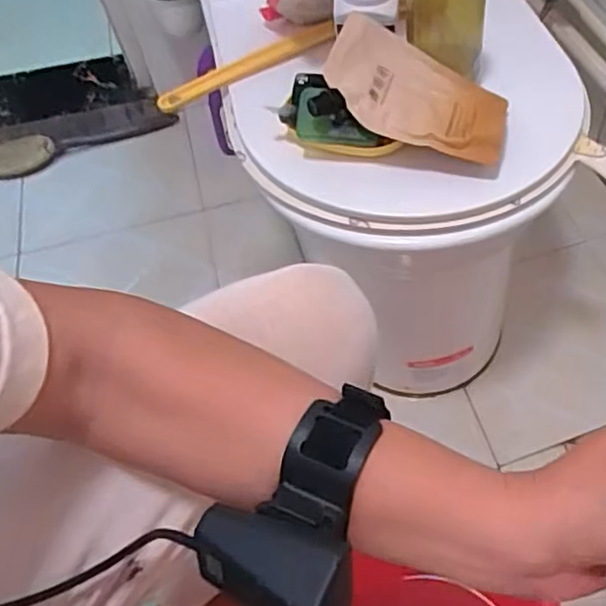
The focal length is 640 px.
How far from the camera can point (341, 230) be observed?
0.574 m

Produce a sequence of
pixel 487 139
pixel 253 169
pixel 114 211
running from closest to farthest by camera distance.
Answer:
pixel 487 139 → pixel 253 169 → pixel 114 211

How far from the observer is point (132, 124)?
1278 millimetres

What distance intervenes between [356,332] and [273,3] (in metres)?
0.431

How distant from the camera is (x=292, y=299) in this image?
40.8 cm

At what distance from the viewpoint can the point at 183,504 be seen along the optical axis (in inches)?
15.42

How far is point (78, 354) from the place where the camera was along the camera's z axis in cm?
32.8

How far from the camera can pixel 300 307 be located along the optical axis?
1.330 feet

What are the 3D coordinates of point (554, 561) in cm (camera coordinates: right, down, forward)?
(10.6, 10.7, 26.0)

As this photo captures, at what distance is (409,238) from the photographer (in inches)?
22.06

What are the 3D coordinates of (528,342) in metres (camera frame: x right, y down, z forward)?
(0.353, 0.060, 0.946)

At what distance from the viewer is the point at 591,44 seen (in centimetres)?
90.5

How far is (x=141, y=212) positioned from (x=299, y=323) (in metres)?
0.850

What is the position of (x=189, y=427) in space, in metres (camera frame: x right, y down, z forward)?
(-0.049, 0.057, 0.328)

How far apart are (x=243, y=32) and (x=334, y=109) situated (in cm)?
33.7

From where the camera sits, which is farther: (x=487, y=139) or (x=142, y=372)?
(x=487, y=139)

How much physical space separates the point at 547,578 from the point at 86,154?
1.139 meters

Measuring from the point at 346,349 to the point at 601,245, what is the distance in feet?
2.561

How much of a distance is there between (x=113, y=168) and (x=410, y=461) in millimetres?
1045

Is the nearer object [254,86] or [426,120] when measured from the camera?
[426,120]

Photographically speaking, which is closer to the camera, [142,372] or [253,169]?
[142,372]

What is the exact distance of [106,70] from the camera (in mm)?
1313

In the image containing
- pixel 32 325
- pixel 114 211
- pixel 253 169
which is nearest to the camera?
pixel 32 325
